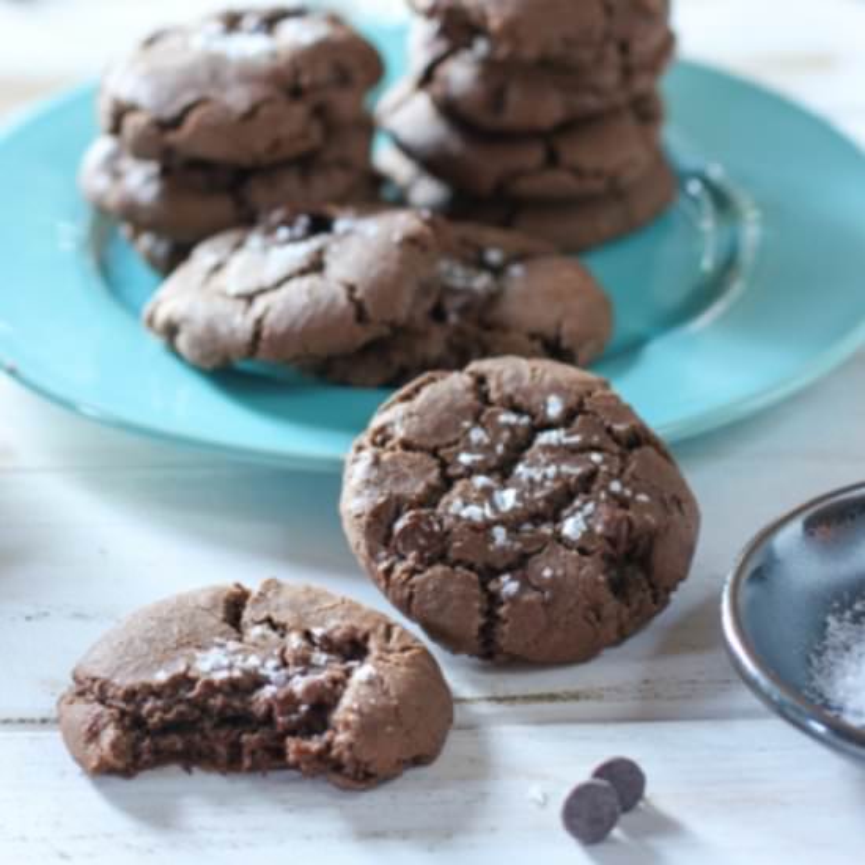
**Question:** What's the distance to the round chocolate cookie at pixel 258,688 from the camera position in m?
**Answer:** 0.443 m.

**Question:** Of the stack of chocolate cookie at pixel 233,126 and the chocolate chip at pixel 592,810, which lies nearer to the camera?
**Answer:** The chocolate chip.

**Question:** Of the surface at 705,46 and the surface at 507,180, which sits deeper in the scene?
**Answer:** The surface at 705,46.

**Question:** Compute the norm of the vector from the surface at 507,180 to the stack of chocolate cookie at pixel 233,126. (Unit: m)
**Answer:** 0.073 m.

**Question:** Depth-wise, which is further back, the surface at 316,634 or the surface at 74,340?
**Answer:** The surface at 74,340.

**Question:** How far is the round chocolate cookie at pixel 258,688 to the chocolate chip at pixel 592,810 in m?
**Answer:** 0.065 m.

